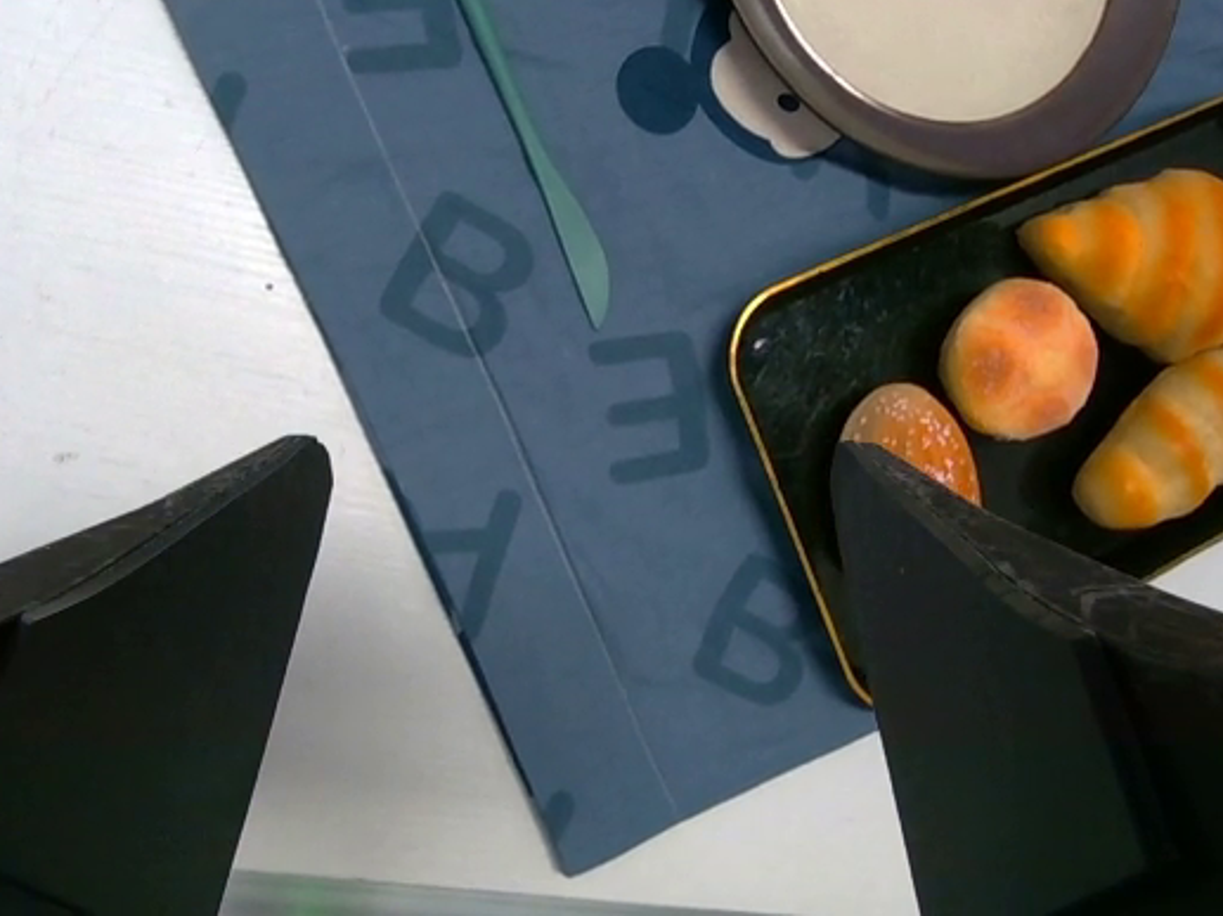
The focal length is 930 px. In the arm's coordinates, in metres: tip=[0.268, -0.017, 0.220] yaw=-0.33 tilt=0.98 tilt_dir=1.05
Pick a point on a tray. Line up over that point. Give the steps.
Tray: at (812, 332)
Spot straight below the gripper: (445, 439)
Gap right in the image ~ 0.148 m
Gap up in the image ~ 0.044 m
Image right, in the arm's axes = (cos(yaw), sin(yaw)) = (cos(-0.33), sin(-0.33)) = (0.946, -0.324)
Image up, in the arm's axes = (-sin(yaw), cos(yaw)) = (0.324, 0.946)
Move = gap right * image right + gap up * image up = 0.148 * (0.946, -0.324) + 0.044 * (0.324, 0.946) = (0.154, -0.006) m
Target = tip + move = (0.268, -0.017) + (0.154, -0.006) = (0.422, -0.023) m
Distance to move = sqrt(0.154**2 + (-0.006)**2) = 0.154 m
Lined up before the move (within 0.02 m)? 0.154 >= 0.02, so no
